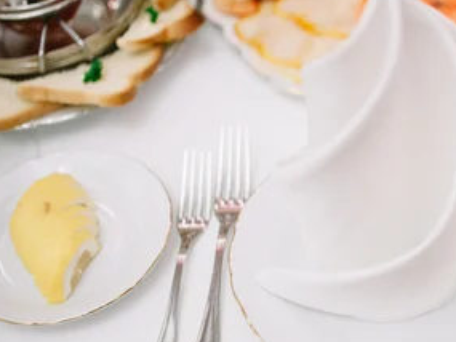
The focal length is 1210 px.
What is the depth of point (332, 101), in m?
0.823
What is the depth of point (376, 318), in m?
0.832
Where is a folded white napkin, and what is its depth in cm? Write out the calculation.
Location: (400, 173)
Edges: (381, 320), (423, 7)
Size in pixels = sqrt((423 - 381)^2 + (320 - 7)^2) = 316 px
True size: about 21.0 cm
Distance = focal length * true size / size in pixels = 1210 * 21.0 / 316 = 80.4 cm
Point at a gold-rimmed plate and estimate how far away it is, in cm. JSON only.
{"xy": [405, 341], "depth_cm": 82.9}
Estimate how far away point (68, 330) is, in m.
0.878
